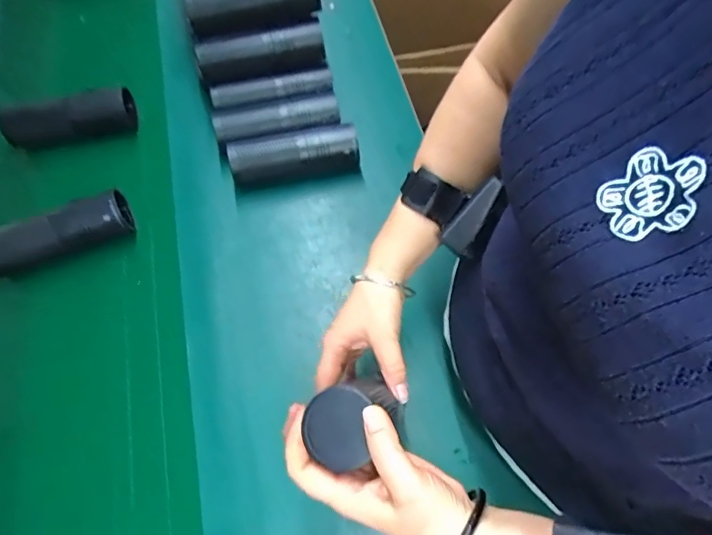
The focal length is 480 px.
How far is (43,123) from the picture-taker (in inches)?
25.62

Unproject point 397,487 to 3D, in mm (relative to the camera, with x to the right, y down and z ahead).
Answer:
(25, 131, 287)

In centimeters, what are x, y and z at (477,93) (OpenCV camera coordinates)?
(10.1, -14.4, 39.6)

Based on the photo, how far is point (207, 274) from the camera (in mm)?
602

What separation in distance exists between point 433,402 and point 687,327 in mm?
370

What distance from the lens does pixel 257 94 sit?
25.53 inches

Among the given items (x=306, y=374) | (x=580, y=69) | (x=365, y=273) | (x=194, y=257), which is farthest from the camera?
(x=194, y=257)

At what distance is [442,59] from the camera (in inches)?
46.79

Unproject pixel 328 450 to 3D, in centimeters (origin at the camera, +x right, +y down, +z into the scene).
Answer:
(-1.8, 11.8, 31.0)

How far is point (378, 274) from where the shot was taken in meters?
0.423

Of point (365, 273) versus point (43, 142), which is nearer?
point (365, 273)

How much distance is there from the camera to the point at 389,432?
0.297m

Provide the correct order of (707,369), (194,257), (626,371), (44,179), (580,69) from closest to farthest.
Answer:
1. (707,369)
2. (626,371)
3. (580,69)
4. (194,257)
5. (44,179)

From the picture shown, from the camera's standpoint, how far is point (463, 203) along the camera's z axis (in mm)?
408

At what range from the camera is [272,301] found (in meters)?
0.571

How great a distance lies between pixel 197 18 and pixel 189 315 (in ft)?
1.239

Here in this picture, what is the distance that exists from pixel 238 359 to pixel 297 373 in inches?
2.70

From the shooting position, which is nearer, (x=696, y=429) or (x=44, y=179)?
(x=696, y=429)

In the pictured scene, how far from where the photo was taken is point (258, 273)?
0.587m

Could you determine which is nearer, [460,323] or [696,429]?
[696,429]

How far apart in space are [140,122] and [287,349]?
0.409 metres

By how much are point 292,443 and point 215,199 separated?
42.1cm

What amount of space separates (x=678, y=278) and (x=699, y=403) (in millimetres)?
43
